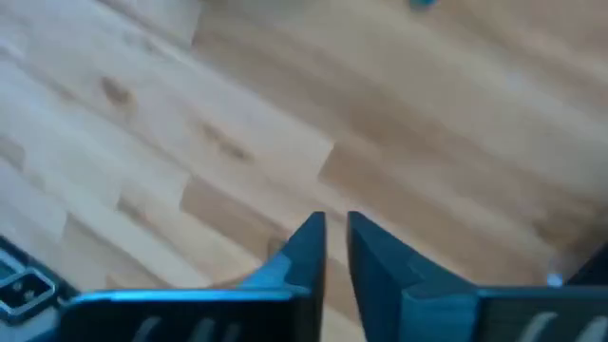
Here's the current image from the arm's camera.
farther from lens, the point at (522, 62) or the point at (4, 306): point at (4, 306)
the point at (355, 111) to the point at (522, 62) dist (centimetres): 11.0
Euclidean the point at (4, 306)–the point at (166, 263) (centimetres): 18.4
measured distance the point at (226, 218) to the point at (287, 267) (centimetres): 23.0
viewer distance to the point at (226, 218) (centimetres): 28.4
the point at (562, 87) range from camera (centimetres): 19.4
viewer distance to the point at (355, 111) (centimetres): 23.1
camera-to-point at (166, 263) distance (centimetres): 31.7
